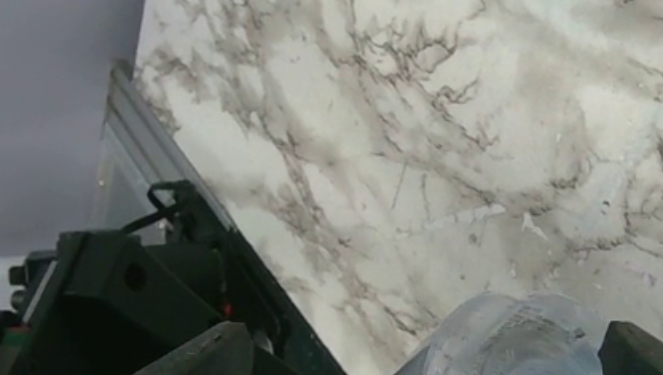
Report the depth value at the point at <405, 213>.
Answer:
40.1 cm
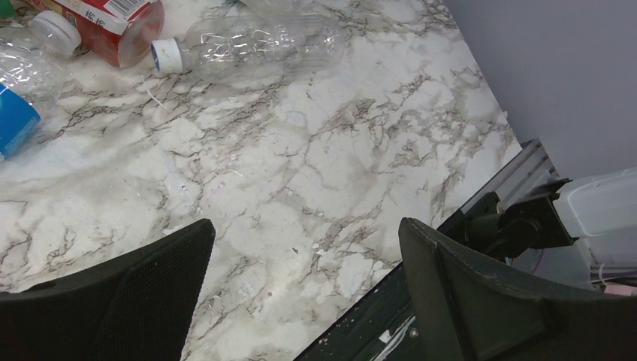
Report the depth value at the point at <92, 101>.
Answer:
29.9 cm
